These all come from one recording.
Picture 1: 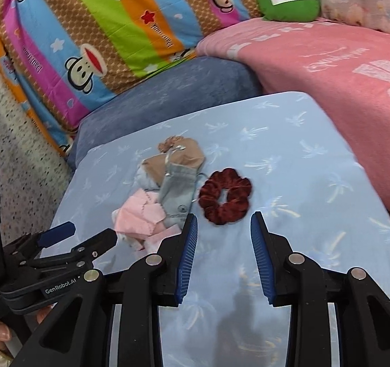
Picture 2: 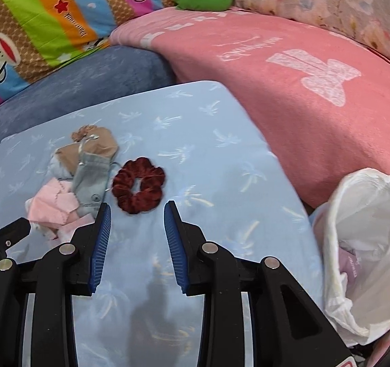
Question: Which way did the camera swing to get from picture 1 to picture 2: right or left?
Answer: right

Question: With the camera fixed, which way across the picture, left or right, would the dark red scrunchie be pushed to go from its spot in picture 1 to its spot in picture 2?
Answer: left

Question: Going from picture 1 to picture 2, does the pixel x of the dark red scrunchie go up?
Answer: no

